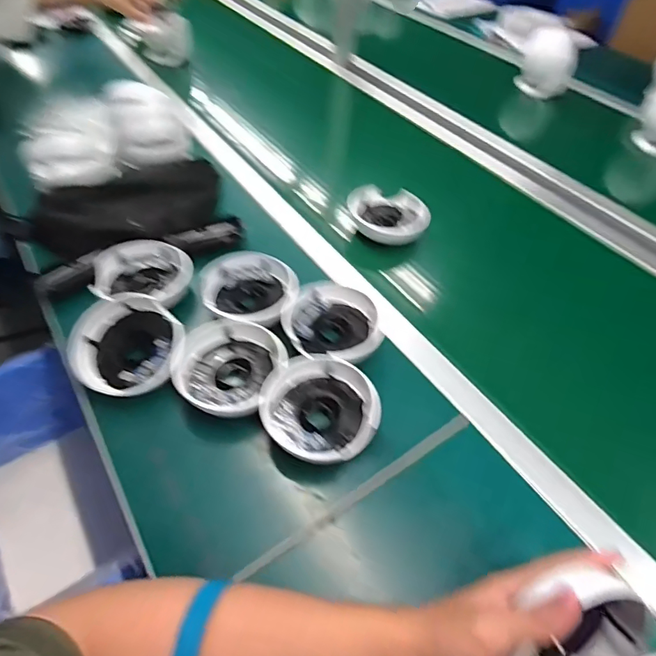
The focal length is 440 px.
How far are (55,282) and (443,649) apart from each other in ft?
1.97

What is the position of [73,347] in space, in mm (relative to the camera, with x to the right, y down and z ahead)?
(-283, 22, 489)

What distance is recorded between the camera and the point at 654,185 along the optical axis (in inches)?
37.24

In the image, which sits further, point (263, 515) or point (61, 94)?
point (61, 94)

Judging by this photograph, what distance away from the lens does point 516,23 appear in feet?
4.25

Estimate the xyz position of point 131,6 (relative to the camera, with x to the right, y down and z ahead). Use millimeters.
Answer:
(-492, -806, 1101)

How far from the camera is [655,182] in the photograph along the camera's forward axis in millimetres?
943

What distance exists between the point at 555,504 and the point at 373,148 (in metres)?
0.97

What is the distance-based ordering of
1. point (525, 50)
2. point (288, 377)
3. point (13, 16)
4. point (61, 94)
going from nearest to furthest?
1. point (288, 377)
2. point (13, 16)
3. point (525, 50)
4. point (61, 94)

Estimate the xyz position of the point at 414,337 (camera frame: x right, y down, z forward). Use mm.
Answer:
(115, 12, 583)

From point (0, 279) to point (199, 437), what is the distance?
1306mm

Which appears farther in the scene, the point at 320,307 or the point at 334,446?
the point at 320,307

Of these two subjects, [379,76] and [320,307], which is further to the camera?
[379,76]

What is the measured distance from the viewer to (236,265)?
597mm

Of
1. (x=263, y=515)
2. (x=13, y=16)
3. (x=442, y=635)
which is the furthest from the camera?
(x=13, y=16)

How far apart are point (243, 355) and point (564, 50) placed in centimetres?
105.1

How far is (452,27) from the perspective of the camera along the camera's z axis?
1385 millimetres

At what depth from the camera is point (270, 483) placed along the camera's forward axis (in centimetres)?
45.1

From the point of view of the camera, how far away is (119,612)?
34.3cm

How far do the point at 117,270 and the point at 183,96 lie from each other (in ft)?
2.35

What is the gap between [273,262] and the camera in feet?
1.96

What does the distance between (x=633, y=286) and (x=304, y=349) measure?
0.61 meters

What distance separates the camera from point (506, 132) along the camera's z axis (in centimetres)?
114.7
